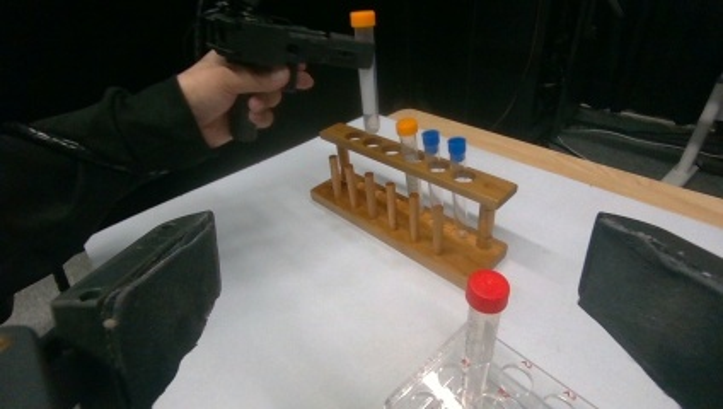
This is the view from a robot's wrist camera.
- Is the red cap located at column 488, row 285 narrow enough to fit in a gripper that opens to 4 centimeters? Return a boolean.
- true
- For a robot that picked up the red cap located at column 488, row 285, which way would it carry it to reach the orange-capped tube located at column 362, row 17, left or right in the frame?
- left
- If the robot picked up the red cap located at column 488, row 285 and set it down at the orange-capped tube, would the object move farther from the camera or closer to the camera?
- farther
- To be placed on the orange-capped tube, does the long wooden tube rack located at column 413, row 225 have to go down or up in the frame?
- up
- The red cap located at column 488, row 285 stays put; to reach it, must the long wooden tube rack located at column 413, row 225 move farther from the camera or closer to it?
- closer
